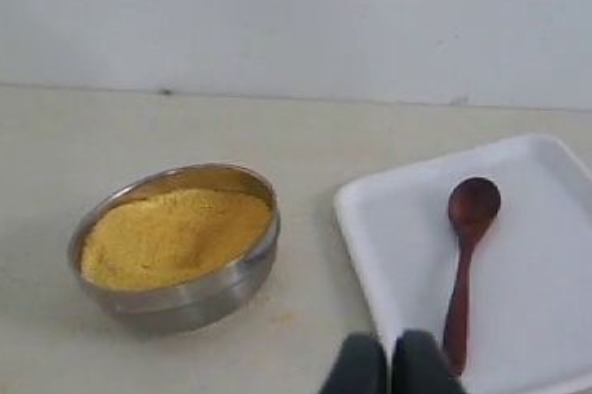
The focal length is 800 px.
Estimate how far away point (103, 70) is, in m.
0.86
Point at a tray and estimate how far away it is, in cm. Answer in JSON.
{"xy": [583, 306], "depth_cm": 51.6}
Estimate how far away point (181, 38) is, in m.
0.80
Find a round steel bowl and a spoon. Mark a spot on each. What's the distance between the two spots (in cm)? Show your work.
Round steel bowl: pixel (188, 306), depth ~ 50.1 cm
Spoon: pixel (473, 202), depth ~ 60.1 cm
Difference in the image plane ~ 19.8 cm
Depth difference = 60.1 - 50.1 = 10.0 cm
Straight-line distance = sqrt(difference in the image plane**2 + depth difference**2) = sqrt(19.8**2 + 10.0**2) = 22.2 cm
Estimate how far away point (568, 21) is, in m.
0.67
